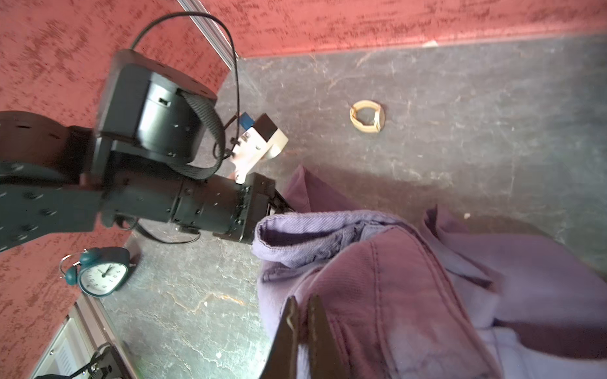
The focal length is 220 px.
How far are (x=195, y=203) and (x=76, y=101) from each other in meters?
0.51

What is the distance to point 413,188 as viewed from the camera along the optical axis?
31.7 cm

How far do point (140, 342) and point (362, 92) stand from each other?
0.61 m

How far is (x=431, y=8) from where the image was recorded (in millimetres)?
373

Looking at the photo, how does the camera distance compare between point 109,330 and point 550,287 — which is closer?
point 550,287

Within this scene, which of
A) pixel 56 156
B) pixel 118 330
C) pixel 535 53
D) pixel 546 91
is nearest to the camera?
pixel 56 156

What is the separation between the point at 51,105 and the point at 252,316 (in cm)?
56.3

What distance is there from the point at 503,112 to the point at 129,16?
76.4 cm

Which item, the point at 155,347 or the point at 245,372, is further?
the point at 155,347

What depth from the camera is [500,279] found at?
22.8 cm

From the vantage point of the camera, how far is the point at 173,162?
17.3 centimetres

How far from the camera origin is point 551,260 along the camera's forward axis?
0.716ft

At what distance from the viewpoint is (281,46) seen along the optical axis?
23.24 inches

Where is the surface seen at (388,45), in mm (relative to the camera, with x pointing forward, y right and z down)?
(439, 170, -272)

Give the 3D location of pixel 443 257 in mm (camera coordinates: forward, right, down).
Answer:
(249, 156, 70)

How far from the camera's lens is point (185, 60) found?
2.013 feet

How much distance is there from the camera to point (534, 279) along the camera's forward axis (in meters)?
0.22
